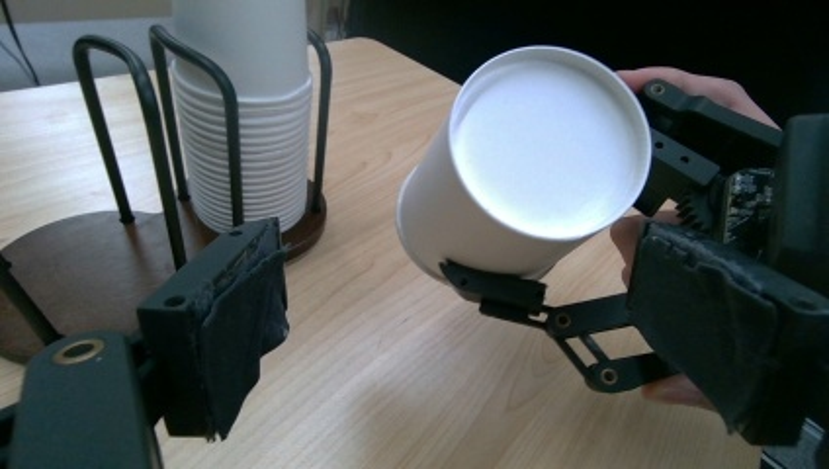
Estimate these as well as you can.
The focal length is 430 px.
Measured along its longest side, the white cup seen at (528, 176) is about 0.072 meters.
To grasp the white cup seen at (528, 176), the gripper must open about 0.048 meters.
